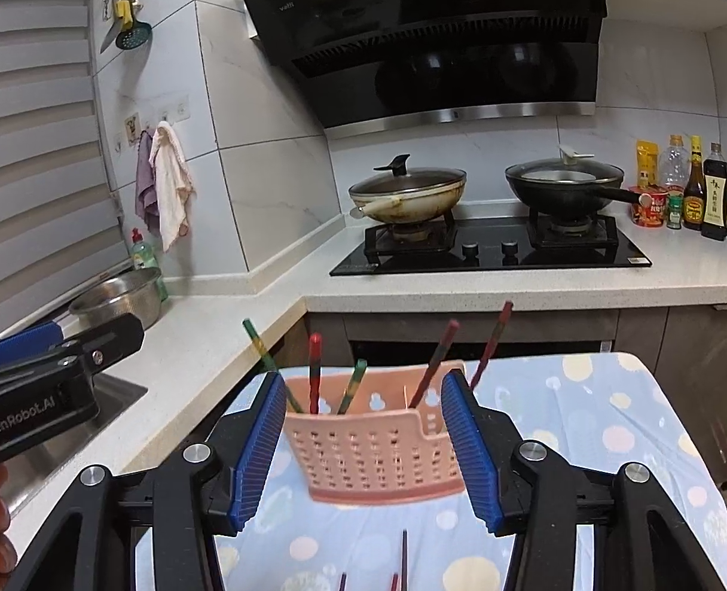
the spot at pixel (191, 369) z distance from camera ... 58.6 centimeters
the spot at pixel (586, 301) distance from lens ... 60.7 centimeters
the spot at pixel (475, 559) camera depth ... 28.1 centimeters
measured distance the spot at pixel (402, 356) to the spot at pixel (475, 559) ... 54.6 centimeters
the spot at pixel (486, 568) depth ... 26.8 centimeters
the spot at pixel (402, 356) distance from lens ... 81.3 centimeters
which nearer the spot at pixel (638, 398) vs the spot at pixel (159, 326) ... the spot at pixel (638, 398)
